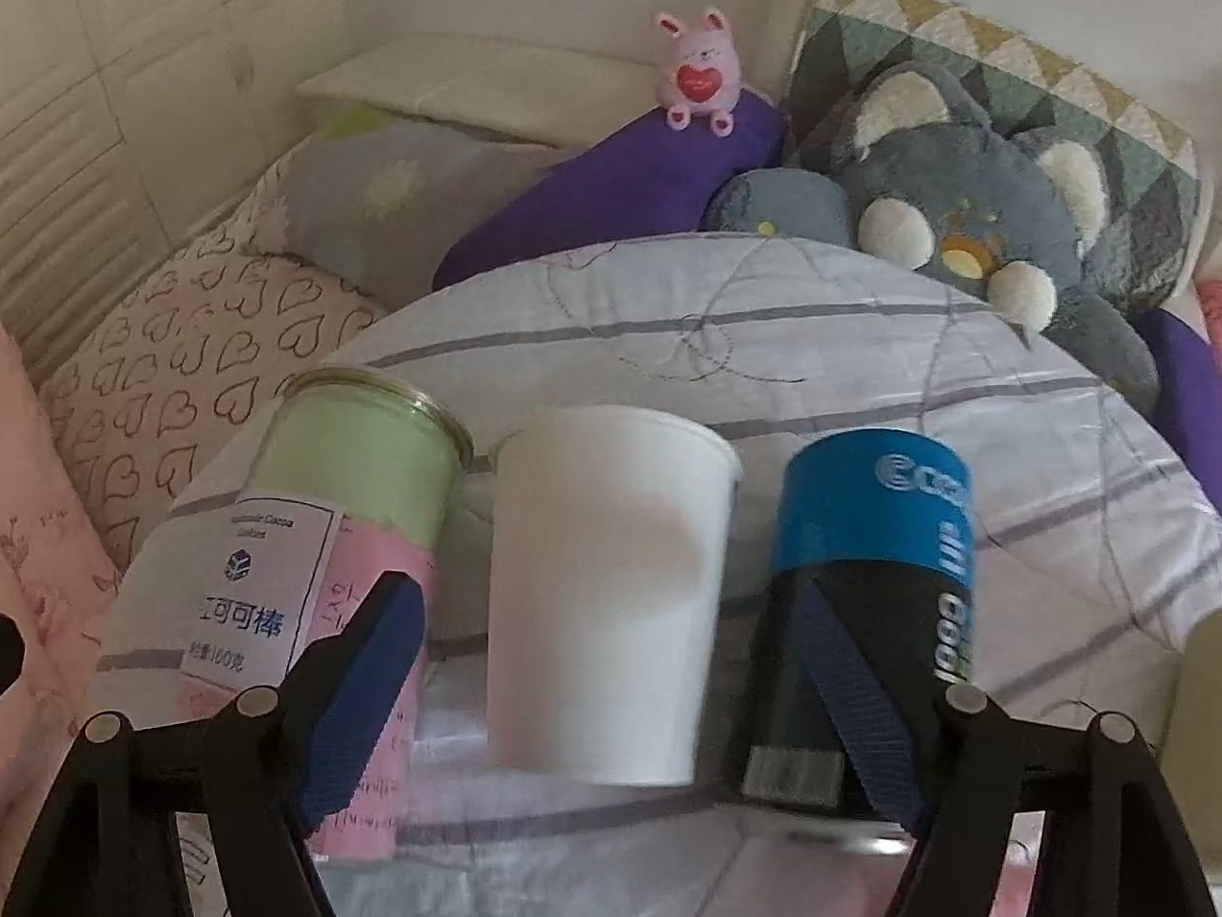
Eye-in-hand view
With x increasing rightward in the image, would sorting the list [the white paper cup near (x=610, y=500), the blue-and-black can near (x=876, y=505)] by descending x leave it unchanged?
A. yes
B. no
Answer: B.
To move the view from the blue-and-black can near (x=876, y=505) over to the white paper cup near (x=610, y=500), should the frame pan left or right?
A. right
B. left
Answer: B.
